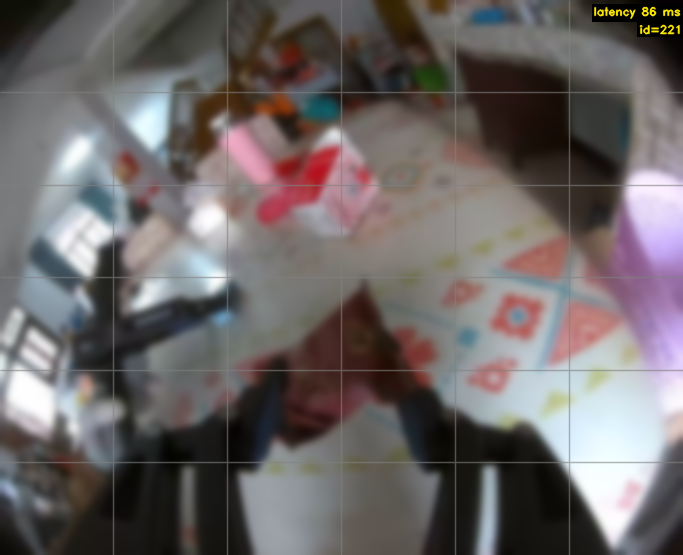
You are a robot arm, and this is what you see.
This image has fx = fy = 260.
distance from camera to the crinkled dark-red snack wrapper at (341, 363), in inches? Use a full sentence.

The camera is separated from the crinkled dark-red snack wrapper at (341, 363) by 3.9 in.

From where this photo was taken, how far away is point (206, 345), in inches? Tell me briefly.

Point (206, 345) is at a depth of 11.3 in.

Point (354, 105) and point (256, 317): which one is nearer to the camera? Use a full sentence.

Of point (354, 105) and point (256, 317), nearest the camera position is point (256, 317).

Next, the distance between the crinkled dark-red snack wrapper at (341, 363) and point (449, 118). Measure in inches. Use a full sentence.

A string stretched from the crinkled dark-red snack wrapper at (341, 363) to point (449, 118) would measure 103.6 in.

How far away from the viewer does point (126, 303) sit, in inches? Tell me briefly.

The scene depth at point (126, 303) is 28.8 in.

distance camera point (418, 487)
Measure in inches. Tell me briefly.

The range from the camera to point (418, 487) is 4.3 in.

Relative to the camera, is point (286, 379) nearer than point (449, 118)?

yep

